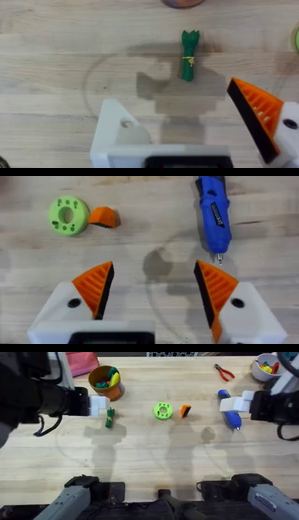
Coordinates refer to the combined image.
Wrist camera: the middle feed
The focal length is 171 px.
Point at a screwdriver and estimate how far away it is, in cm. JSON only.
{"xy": [213, 215], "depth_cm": 31.4}
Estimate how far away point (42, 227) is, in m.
0.410
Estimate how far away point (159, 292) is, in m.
0.379
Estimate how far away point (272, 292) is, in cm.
34.5
